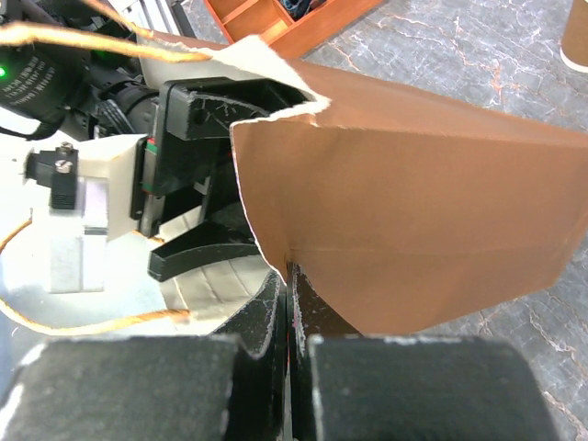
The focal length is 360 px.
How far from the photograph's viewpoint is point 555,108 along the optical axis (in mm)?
383

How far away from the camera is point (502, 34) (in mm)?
429

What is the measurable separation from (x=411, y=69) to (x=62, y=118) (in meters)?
0.40

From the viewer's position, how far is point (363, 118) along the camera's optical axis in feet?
0.43

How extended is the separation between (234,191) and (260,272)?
0.06m

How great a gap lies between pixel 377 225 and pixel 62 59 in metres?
0.18

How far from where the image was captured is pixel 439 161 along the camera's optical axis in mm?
148

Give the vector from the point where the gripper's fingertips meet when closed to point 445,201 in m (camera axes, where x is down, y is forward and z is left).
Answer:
(-0.030, 0.011, -0.070)

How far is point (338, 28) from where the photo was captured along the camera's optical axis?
50.8 cm

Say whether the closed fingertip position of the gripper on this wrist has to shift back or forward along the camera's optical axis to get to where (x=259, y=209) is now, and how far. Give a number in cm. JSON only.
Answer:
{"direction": "back", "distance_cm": 2.4}

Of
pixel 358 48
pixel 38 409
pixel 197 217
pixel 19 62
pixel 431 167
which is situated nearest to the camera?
pixel 38 409

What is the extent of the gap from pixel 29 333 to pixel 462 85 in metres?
0.69

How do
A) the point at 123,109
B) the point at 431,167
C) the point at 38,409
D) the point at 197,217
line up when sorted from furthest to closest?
the point at 197,217 → the point at 123,109 → the point at 431,167 → the point at 38,409

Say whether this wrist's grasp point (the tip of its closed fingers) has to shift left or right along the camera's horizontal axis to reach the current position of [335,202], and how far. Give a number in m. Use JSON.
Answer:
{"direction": "right", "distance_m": 0.018}

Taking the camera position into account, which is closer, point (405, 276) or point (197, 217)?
point (405, 276)

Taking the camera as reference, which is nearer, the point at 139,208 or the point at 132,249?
the point at 139,208

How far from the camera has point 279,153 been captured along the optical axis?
0.389ft

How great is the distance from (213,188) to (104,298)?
368 millimetres

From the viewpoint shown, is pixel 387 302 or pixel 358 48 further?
pixel 358 48

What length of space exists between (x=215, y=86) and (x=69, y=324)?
492mm

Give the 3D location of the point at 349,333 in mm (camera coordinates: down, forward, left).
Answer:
(25, 80, -13)

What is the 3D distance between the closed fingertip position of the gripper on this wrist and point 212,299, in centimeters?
10.3

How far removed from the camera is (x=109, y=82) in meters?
0.22

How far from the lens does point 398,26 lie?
48.2 centimetres

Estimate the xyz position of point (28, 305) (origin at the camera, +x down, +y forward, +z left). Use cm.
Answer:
(13.1, 55.2, 40.9)

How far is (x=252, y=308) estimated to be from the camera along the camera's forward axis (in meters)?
0.10

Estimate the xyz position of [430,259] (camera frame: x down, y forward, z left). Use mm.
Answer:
(19, 175, -68)
